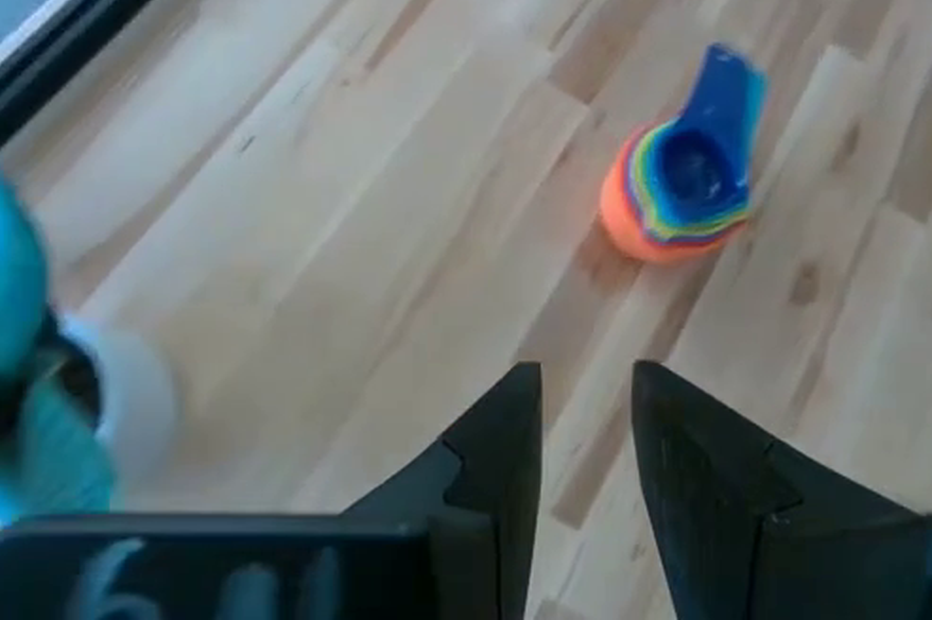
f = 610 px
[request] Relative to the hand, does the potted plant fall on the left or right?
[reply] The answer is left.
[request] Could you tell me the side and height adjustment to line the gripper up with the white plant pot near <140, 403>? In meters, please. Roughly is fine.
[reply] That's 0.20 meters to the left and 0.10 meters down.
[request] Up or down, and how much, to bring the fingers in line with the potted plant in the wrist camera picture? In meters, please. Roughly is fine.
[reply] Looks like 0.03 meters down.
